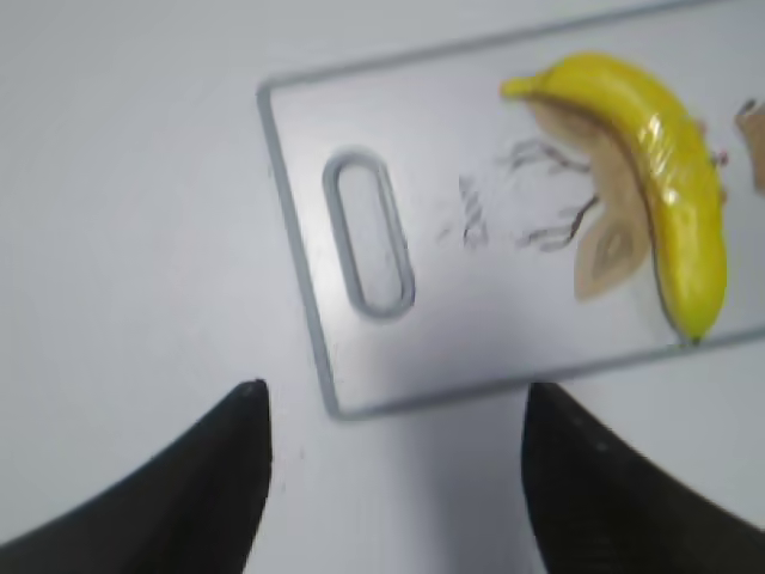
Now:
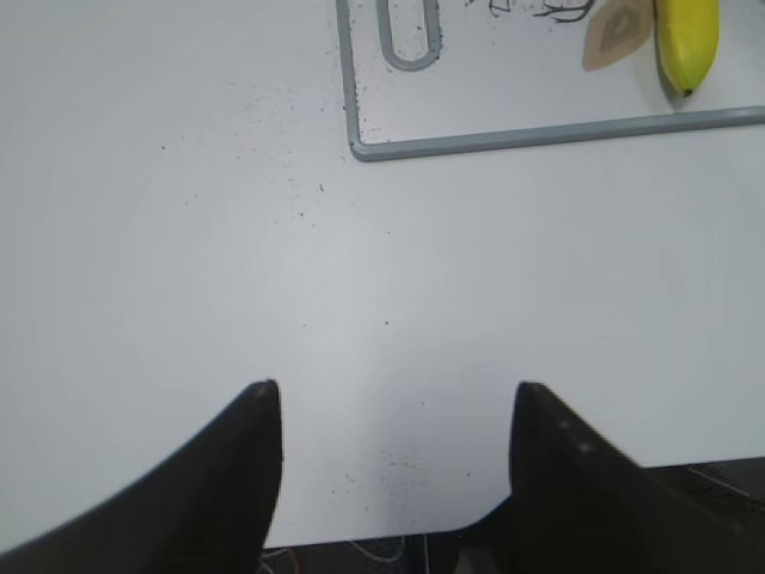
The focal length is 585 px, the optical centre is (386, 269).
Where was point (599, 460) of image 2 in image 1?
on the gripper
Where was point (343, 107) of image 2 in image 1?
[314, 367]
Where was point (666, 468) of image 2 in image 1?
out of view
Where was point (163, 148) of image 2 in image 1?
hidden
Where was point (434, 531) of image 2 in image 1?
out of view
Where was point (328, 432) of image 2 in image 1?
out of view
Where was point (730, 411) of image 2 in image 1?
out of view
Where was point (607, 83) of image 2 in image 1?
[604, 315]
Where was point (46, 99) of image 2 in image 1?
out of view
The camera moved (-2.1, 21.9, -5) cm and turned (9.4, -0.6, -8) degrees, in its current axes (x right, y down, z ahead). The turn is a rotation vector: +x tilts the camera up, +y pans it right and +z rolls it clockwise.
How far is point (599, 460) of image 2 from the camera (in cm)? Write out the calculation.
Same point in image 1: it moves with the camera, so can't triangulate
Depth by eye ~ 8.8 cm
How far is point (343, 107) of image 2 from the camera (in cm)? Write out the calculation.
Same point in image 1: (314, 367)
Lens distortion: small
With the camera's turn undone = (314, 367) rotated by (-9.4, 0.6, 8) degrees = (297, 458)
Disparity in y = 458 - 107 = 351 px
Pixels from centre = 458 - 269 = 189 px
Depth = (focal length * move down - pixels from centre * move ahead) / disparity = (585 * 21.9 - 189 * (-5)) / 351 = (12811.5 - (-945)) / 351 = 13756.5 / 351 = 39.2 cm
